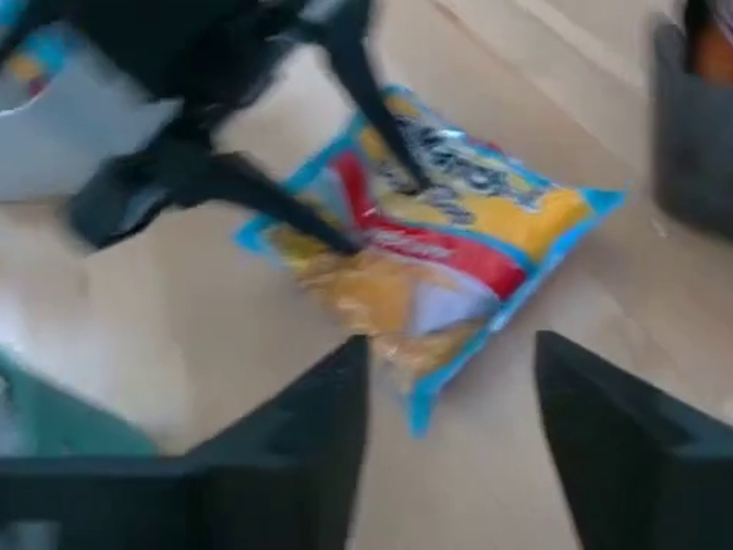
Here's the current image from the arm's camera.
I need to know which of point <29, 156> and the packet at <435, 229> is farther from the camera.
My answer is point <29, 156>.

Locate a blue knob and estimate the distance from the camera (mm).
This photo doesn't show any blue knob.

